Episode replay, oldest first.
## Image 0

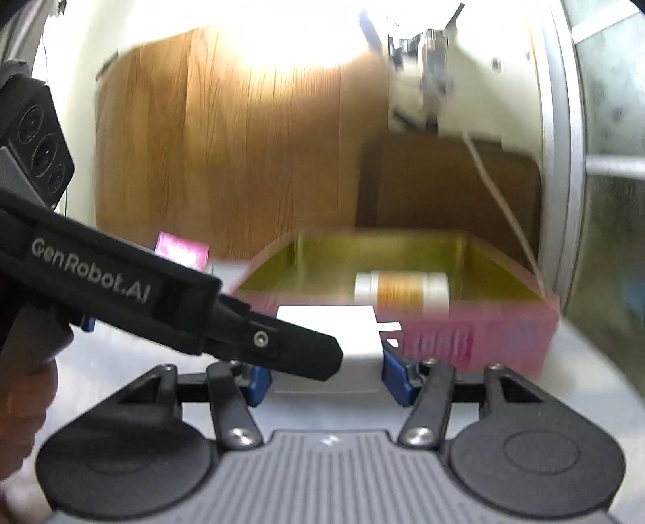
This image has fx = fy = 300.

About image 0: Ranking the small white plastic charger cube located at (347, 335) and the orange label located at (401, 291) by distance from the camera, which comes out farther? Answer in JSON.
{"result": "orange label"}
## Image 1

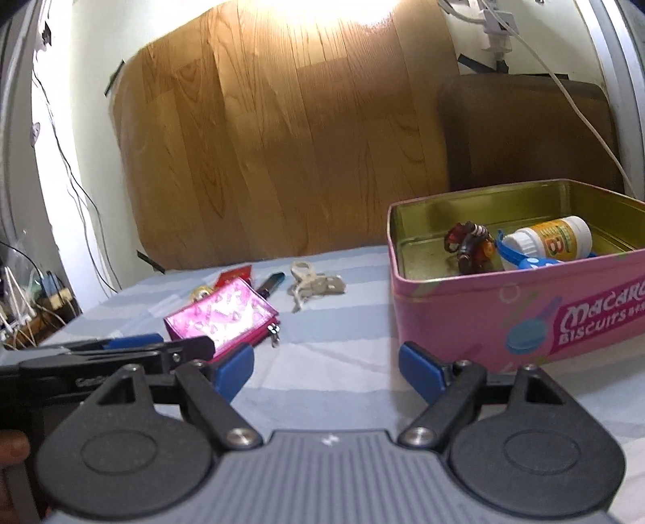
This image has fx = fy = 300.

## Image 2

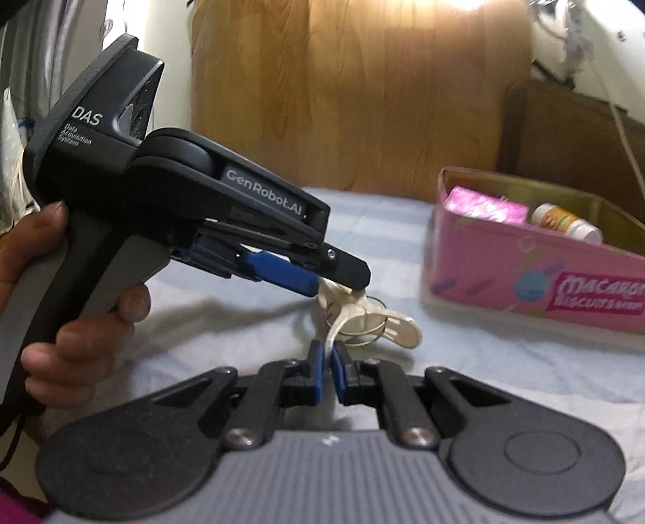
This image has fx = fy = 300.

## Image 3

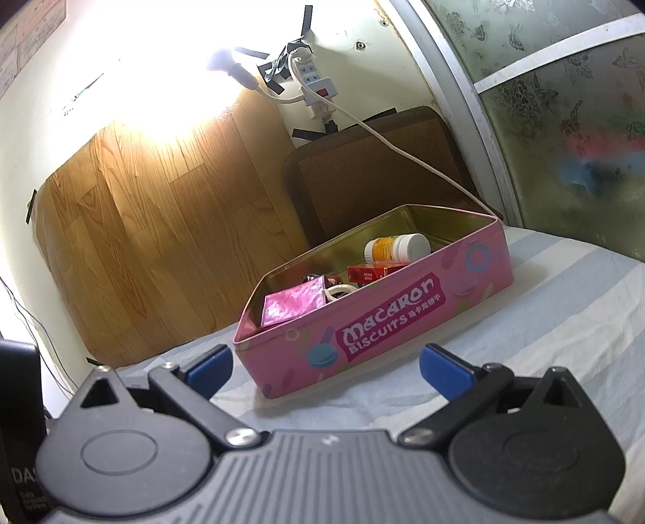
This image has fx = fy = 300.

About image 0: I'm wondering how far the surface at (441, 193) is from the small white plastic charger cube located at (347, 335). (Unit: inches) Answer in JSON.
{"result_in": 18.2}
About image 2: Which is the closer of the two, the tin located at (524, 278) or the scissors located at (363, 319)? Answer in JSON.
{"result": "scissors"}
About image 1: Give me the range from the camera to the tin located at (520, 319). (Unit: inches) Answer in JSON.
{"result_in": 5.7}
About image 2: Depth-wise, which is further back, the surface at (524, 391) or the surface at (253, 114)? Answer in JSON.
{"result": "surface at (253, 114)"}
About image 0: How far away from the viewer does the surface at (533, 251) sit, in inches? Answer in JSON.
{"result_in": 19.9}
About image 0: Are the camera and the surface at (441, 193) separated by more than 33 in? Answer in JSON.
{"result": false}
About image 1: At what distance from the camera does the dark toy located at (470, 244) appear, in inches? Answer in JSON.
{"result_in": 10.9}
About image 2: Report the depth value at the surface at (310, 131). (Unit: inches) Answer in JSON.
{"result_in": 20.7}
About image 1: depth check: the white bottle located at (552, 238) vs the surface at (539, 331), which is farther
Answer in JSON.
{"result": "white bottle located at (552, 238)"}
